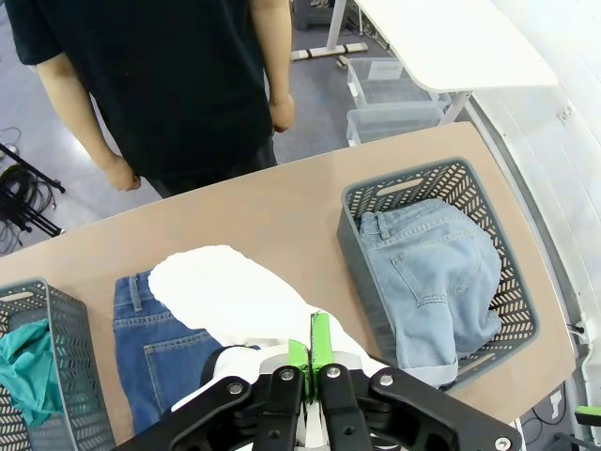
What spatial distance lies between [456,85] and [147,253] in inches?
30.33

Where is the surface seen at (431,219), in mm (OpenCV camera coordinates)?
(202, -12, 492)

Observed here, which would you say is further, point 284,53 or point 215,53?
point 284,53

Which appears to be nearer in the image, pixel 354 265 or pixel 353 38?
pixel 354 265

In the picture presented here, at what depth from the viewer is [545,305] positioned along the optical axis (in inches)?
20.69

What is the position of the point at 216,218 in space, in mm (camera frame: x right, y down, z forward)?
(-139, -15, 557)

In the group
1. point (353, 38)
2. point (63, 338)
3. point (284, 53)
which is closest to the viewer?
point (63, 338)

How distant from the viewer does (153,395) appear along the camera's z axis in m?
0.413

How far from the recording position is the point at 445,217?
0.486 m

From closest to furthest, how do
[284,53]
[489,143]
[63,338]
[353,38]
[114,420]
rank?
[63,338] < [114,420] < [284,53] < [489,143] < [353,38]

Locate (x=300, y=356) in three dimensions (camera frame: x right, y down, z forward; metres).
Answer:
(0.001, 0.047, 0.116)

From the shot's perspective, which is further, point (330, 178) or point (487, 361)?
point (330, 178)

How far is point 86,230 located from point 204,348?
0.310 metres

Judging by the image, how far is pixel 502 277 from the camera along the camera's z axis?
0.452 meters

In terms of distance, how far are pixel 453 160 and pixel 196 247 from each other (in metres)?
0.429

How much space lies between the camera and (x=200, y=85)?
0.508m

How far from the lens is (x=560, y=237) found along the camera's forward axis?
142.2 centimetres

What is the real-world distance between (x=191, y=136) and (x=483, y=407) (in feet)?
2.362

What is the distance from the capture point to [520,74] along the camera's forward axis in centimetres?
77.3

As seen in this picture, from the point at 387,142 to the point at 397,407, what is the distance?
60.5 cm

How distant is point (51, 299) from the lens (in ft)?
1.233

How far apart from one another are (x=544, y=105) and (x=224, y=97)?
62.45 inches

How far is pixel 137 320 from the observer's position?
18.05 inches
